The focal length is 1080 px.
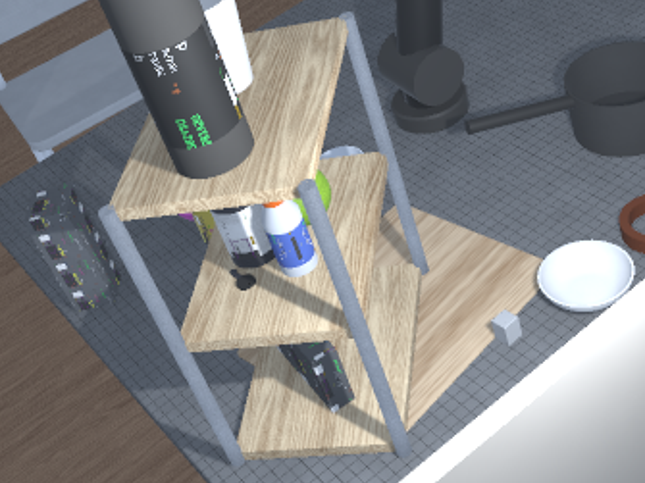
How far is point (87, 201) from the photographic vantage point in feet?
6.299

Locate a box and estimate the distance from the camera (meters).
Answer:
(74, 247), 1.612 meters

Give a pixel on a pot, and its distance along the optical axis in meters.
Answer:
[613, 85], 1.715 meters

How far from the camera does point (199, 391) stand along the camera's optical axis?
1284 millimetres

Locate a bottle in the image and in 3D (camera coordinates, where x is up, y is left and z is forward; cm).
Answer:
[289,237], at (0.4, 3.7, 123.3)

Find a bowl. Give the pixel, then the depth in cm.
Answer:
[586, 276], 144.9 cm

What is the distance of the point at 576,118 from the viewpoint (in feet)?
5.324

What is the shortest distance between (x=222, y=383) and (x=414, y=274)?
0.308 m

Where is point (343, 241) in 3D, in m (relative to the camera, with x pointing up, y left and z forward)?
(0.000, -0.025, 1.296)

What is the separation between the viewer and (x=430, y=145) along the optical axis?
1.765m

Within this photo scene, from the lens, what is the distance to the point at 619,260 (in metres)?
1.431

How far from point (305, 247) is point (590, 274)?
0.429m

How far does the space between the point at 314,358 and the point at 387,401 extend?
11.7 centimetres

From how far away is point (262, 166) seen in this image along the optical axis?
109.6cm

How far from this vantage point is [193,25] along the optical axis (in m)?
1.014

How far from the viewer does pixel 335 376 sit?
1346mm

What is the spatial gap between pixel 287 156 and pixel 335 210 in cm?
25.7

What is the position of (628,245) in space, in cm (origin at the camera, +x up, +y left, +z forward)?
(-0.5, -41.6, 147.0)
